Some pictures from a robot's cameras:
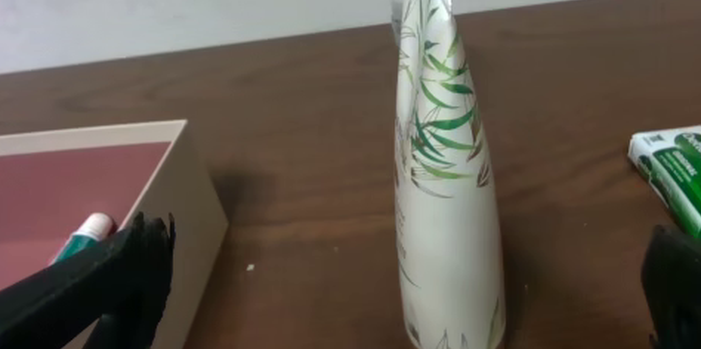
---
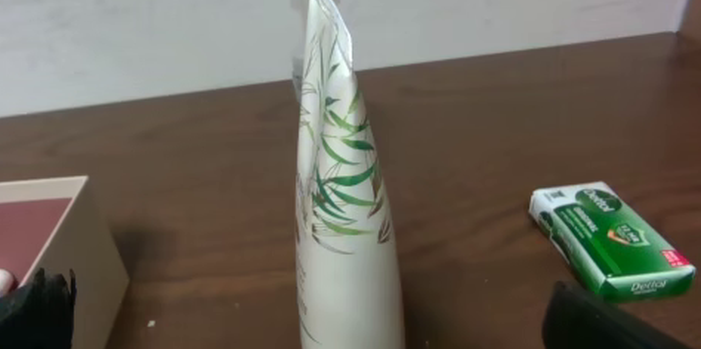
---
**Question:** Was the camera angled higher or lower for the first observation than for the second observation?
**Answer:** lower

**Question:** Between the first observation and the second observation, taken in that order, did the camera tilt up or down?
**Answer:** up

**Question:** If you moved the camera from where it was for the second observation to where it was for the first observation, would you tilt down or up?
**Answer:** down

